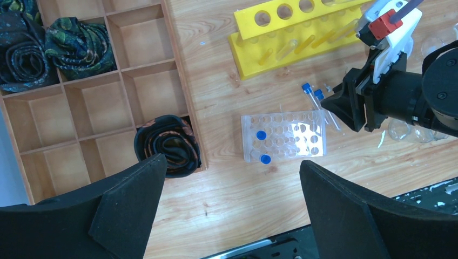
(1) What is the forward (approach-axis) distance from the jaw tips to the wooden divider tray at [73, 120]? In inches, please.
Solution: about 5.6 in
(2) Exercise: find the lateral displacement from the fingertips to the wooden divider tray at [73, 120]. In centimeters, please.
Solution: left 23.4 cm
